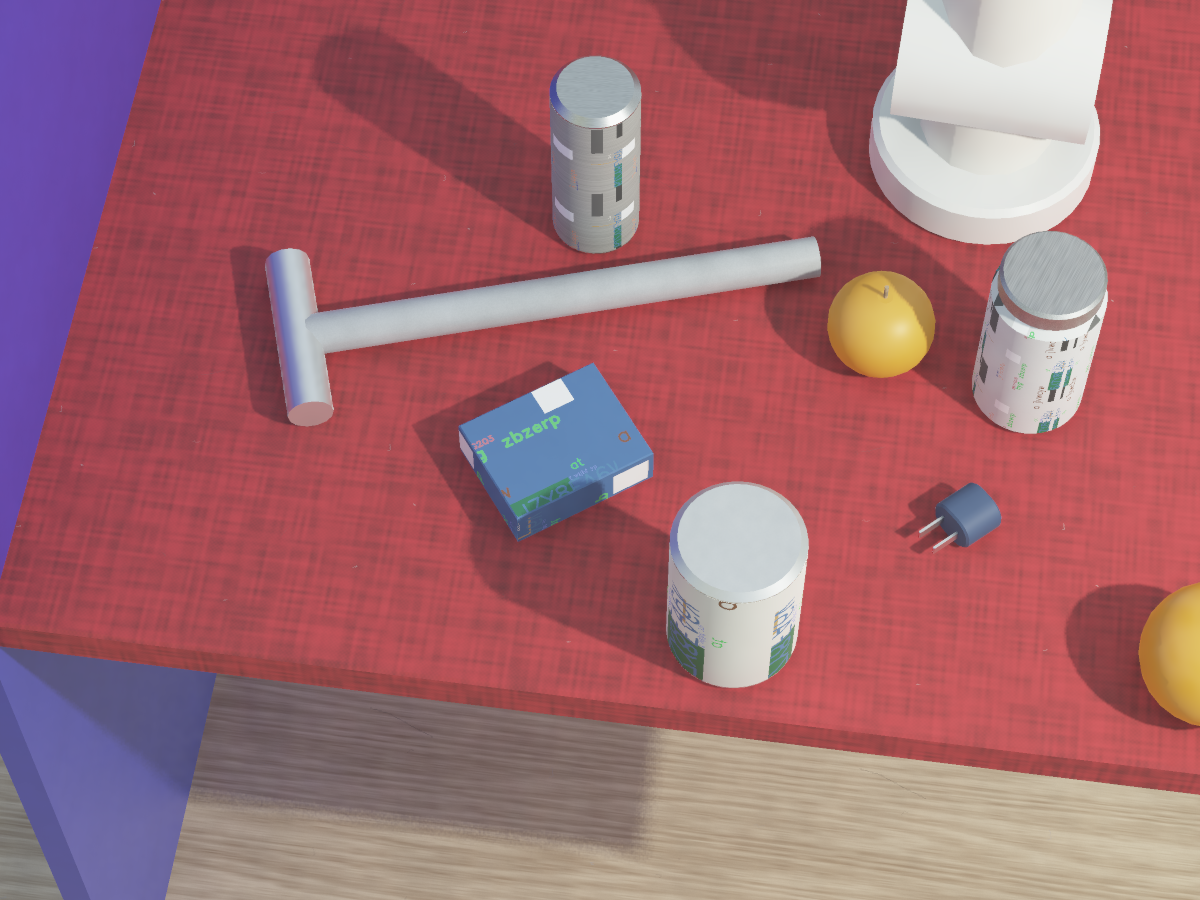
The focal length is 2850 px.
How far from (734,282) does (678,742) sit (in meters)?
0.639

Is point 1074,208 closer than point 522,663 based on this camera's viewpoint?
No

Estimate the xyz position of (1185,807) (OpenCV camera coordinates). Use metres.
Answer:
(0.458, 0.280, 2.227)

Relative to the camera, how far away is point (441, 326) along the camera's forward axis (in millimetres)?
1694

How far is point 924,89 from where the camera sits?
1.654m

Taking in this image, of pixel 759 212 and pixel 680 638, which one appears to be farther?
pixel 759 212

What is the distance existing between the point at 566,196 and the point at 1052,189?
0.295m

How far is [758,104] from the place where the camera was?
180.1 centimetres

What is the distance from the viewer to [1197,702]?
1.532m

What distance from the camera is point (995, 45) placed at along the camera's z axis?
5.316 feet

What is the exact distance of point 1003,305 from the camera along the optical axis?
62.71 inches

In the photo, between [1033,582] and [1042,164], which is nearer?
[1033,582]

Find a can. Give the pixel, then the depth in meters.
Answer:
[735, 583], 1.501 meters

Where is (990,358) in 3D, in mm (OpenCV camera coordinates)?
(224, -52, 1632)

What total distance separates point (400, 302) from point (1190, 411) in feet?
1.550

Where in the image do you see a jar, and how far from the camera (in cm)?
[1040, 332], 158.4 cm

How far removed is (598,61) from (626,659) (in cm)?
34.6

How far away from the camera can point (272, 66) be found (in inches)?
71.56

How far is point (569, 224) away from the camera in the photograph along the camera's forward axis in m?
1.720
